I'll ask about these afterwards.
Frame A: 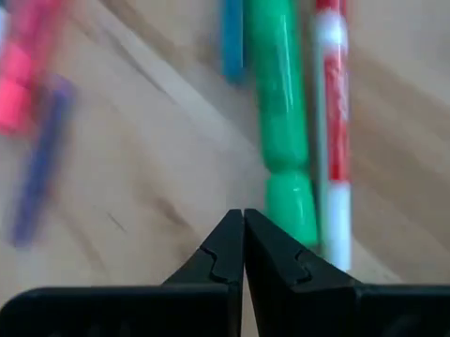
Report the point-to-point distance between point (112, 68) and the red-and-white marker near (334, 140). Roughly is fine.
Approximately 111 millimetres
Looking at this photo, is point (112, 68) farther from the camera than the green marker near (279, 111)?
Yes
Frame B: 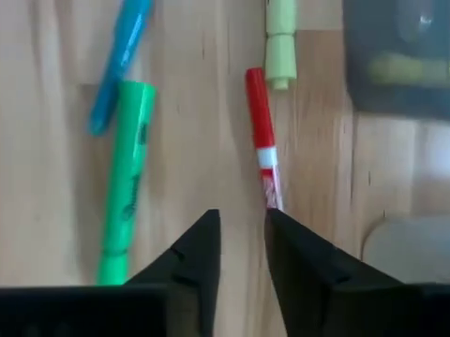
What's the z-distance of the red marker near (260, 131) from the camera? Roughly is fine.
Approximately 183 millimetres
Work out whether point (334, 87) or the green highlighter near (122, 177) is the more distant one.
Point (334, 87)
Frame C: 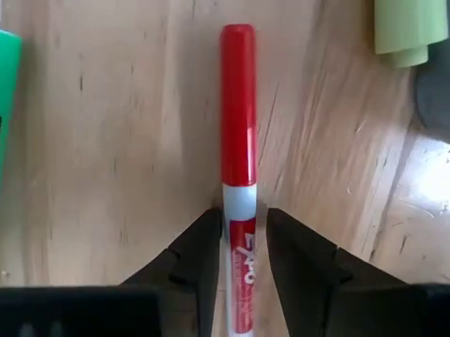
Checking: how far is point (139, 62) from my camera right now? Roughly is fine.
Approximately 86 millimetres
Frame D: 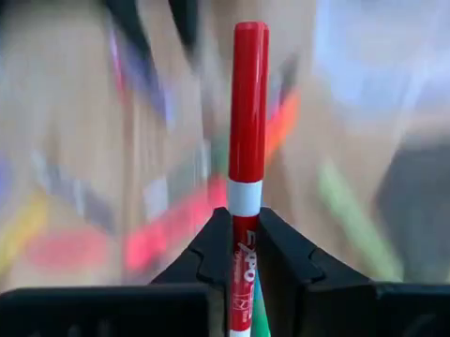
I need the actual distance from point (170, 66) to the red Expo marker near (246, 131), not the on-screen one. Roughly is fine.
Approximately 384 millimetres
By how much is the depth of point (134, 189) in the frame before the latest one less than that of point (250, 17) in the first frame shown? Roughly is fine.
25 millimetres
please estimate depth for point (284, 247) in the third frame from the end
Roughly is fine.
Approximately 81 millimetres
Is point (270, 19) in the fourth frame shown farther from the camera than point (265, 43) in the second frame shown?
Yes
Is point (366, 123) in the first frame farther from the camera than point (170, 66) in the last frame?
No
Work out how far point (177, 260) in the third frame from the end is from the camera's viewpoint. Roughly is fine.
Approximately 67 millimetres
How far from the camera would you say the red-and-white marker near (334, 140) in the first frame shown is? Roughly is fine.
Approximately 112 millimetres
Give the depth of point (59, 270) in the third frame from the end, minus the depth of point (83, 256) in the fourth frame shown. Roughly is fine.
-140 millimetres
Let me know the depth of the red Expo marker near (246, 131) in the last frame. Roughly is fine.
Approximately 88 millimetres
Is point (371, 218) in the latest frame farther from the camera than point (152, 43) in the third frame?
Yes
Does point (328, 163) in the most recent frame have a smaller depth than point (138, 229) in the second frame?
No
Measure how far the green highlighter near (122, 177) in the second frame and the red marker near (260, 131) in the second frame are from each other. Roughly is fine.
Approximately 84 millimetres
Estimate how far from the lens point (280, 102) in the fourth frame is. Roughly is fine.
Approximately 388 millimetres
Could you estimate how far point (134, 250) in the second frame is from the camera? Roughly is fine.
Approximately 184 millimetres
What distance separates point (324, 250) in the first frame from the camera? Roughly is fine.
Approximately 110 millimetres
